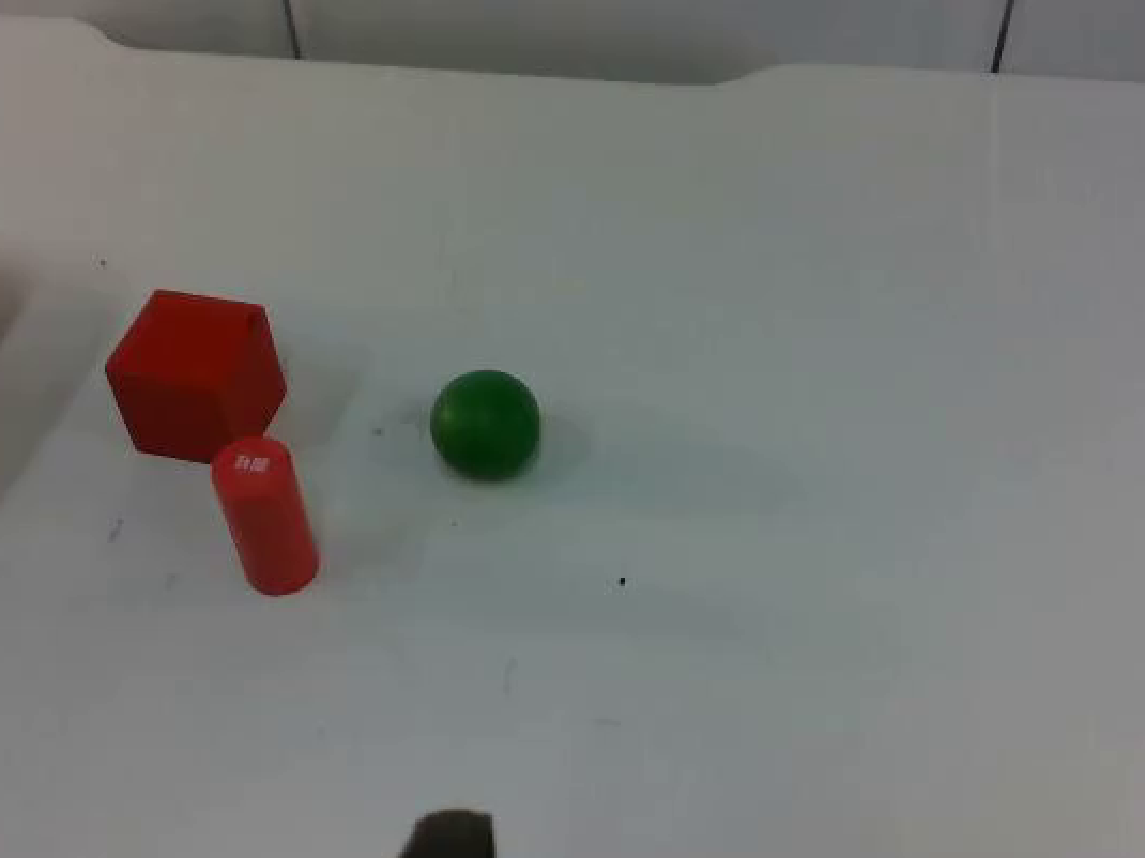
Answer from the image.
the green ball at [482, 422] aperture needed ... 1.7 inches
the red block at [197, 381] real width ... 2.9 inches
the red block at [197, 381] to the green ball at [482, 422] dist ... 4.4 inches
